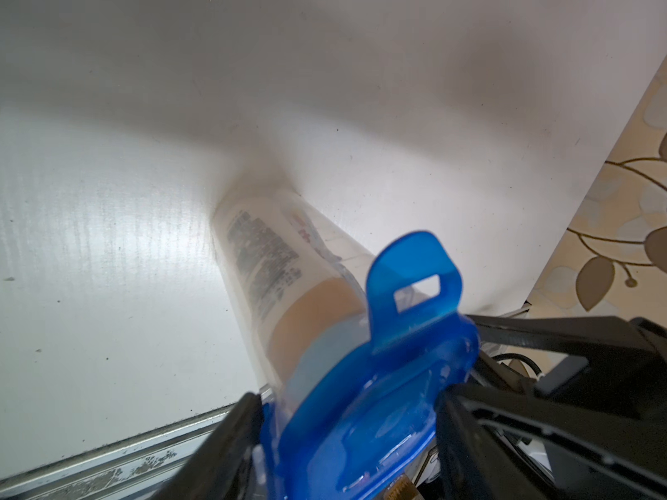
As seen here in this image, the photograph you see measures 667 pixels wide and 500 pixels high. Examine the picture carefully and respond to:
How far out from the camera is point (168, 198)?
16.1 centimetres

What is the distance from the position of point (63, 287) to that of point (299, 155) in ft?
0.47

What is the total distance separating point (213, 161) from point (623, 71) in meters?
0.55

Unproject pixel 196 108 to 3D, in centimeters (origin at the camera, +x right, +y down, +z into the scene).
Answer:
(-7.0, -6.8, 14.8)

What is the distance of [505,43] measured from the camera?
23.3cm

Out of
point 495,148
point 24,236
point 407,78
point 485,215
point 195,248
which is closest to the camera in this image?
point 24,236

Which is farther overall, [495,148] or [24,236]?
[495,148]

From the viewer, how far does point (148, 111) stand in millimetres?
140

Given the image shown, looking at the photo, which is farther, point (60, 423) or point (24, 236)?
point (60, 423)

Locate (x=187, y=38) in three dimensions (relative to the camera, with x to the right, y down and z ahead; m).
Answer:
(-0.068, -0.092, 0.135)

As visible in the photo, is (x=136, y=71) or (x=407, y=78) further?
(x=407, y=78)

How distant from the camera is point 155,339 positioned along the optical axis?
0.19 m

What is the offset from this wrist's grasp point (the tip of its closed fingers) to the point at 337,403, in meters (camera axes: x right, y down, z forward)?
(-0.005, -0.013, -0.023)

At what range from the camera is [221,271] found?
0.638ft

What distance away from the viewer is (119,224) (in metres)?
0.15

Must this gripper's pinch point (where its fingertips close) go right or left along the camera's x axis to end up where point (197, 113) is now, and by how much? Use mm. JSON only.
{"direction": "left", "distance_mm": 76}

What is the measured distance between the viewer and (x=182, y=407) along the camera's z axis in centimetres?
23.3

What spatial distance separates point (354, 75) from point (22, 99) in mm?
159

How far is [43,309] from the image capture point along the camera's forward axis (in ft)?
0.51

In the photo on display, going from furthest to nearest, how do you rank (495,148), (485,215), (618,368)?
1. (485,215)
2. (495,148)
3. (618,368)

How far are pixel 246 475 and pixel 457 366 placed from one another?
0.07 metres

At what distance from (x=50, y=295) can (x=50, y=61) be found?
0.10 m

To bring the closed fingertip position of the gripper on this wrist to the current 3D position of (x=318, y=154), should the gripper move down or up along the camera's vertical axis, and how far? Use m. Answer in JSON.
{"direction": "up", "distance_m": 0.112}

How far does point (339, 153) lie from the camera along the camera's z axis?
201 mm

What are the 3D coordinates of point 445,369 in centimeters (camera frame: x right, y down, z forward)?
(3.8, 3.8, 9.2)

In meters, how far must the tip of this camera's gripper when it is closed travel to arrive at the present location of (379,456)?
0.02

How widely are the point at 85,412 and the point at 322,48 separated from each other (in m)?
0.26
